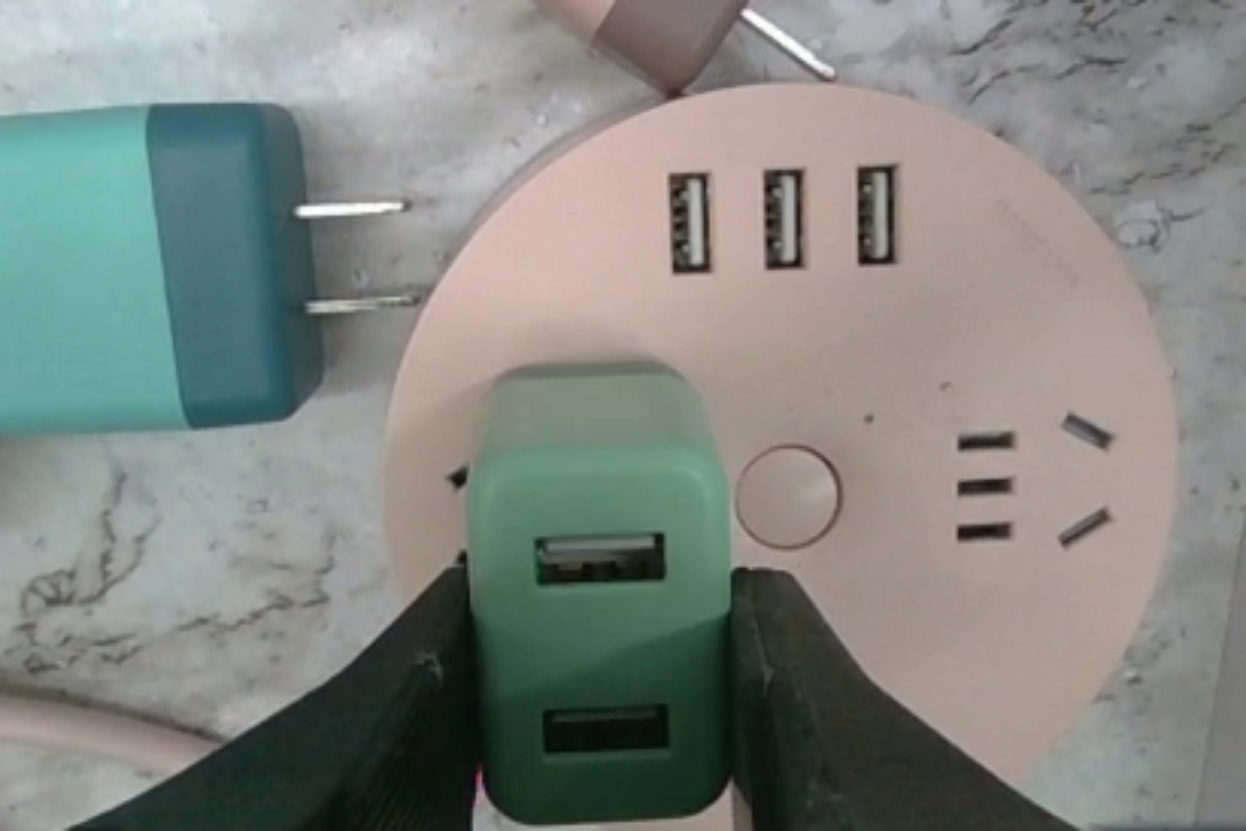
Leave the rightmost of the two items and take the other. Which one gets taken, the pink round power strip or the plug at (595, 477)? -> The plug
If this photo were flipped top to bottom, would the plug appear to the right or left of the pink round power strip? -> Left
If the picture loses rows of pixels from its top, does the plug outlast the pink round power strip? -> Yes
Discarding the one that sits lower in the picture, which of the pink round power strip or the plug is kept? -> The pink round power strip
